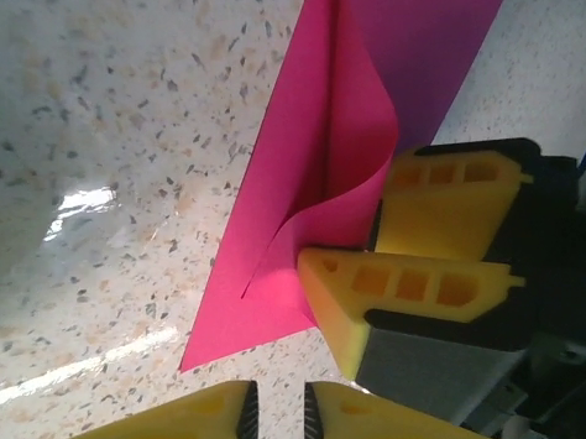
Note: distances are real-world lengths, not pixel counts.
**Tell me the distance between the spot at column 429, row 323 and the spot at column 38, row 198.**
4 in

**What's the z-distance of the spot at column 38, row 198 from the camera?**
3 in

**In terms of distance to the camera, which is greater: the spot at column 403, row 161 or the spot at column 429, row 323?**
the spot at column 403, row 161

